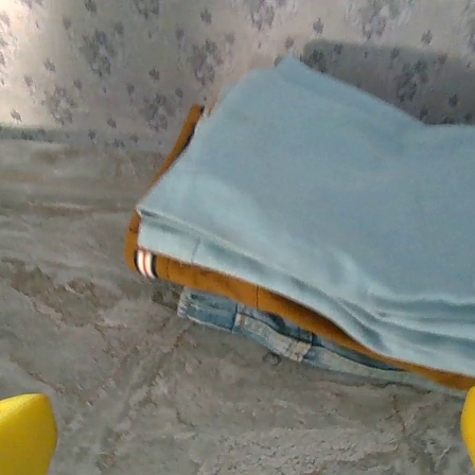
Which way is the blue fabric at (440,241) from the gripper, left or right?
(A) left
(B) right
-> (B)
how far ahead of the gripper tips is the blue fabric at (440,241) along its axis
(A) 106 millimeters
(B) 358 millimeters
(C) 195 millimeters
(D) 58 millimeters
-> (C)
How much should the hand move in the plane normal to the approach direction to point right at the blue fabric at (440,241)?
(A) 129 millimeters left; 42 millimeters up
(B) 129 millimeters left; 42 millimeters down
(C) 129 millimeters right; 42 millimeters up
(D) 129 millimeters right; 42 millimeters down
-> (D)
